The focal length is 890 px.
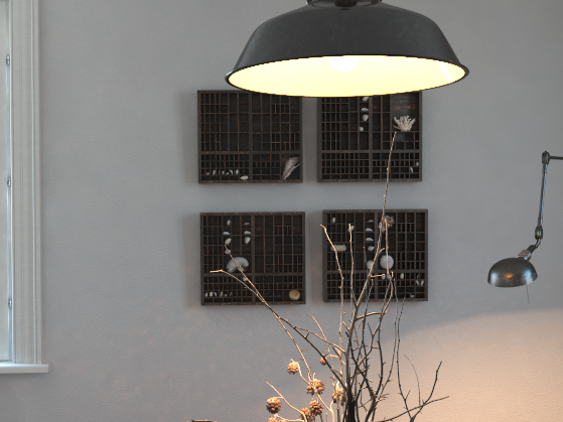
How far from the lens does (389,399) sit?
4050mm

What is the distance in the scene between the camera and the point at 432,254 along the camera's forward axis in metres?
4.08

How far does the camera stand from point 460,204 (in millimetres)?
4096

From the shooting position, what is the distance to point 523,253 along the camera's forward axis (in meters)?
2.87

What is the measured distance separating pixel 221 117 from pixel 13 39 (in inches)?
38.8

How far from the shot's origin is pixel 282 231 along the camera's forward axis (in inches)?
156

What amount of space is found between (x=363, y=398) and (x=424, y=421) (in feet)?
0.99

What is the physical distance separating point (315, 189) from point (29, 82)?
4.48ft

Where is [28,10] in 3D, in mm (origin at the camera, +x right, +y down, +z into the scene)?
(-1126, -892, 3967)

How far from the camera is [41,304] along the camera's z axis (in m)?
3.94

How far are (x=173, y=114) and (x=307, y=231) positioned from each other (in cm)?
80

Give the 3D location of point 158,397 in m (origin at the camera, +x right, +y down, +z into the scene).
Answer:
(-0.55, 0.84, 3.98)

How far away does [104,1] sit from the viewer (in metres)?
4.01

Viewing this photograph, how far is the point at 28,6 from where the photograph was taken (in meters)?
3.97

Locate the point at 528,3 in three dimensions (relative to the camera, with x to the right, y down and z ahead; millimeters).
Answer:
(1127, -947, 4141)

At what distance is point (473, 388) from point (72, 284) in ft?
6.17

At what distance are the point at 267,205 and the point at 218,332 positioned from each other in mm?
614

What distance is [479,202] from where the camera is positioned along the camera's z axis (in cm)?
410
